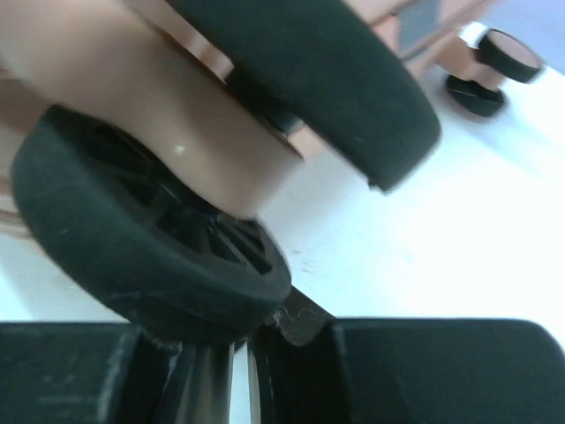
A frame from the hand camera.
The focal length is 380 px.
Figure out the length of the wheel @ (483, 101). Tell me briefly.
I'd guess 4.9 cm.
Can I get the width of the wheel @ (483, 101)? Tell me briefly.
That'd be about 2.3 cm.
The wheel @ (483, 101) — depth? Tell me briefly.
Estimated at 31.7 cm.
